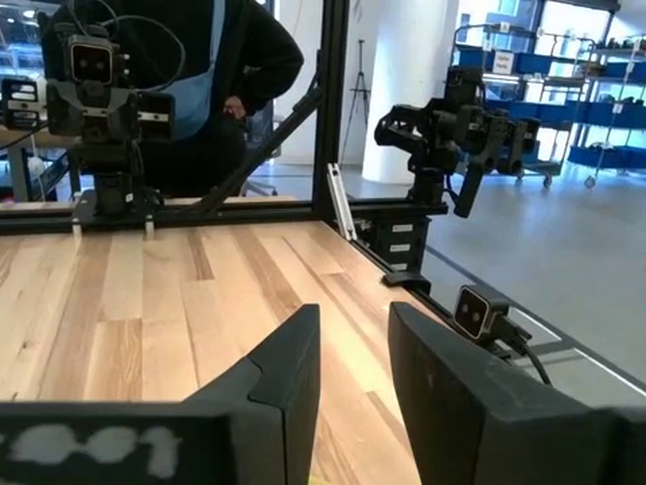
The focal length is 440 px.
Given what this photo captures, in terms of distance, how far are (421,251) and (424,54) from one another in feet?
13.036

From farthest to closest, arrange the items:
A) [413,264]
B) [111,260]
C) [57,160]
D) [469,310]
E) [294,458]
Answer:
[57,160] > [413,264] > [111,260] > [469,310] > [294,458]

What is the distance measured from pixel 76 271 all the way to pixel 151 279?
0.330 ft

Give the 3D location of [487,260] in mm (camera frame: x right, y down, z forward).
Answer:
(1142, 127, 3026)

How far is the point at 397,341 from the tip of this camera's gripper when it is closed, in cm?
1.5

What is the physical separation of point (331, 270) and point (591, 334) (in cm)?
210.8

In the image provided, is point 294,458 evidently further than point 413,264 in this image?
No

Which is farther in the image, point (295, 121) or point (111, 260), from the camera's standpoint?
point (295, 121)

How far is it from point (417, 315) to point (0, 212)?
81.6 cm

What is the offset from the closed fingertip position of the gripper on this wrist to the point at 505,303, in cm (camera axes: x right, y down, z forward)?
(17.3, 4.1, 32.7)

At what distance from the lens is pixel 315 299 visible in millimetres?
527

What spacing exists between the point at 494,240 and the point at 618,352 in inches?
58.29

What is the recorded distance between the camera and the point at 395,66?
441.7 cm

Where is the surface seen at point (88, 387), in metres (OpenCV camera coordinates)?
(-0.193, 0.119, 0.353)

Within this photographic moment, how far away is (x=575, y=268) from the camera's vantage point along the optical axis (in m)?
2.974

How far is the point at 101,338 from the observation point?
0.420 m

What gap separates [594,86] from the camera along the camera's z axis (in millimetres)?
5073

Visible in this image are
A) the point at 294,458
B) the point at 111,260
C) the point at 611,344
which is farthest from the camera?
the point at 611,344

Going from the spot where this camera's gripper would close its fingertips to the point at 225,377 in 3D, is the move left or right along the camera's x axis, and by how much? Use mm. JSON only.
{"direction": "left", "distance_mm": 24}

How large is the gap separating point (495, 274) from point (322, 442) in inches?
107.46

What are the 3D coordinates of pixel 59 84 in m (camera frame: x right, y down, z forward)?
(-0.295, -0.177, 0.484)

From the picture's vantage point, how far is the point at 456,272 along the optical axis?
9.102 ft

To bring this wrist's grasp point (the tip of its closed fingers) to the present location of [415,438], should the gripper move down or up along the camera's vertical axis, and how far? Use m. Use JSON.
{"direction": "down", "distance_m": 0.019}

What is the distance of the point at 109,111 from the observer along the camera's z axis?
504mm

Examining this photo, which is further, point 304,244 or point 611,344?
point 611,344

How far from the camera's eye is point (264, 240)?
0.708 m

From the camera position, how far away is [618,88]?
5.072 meters
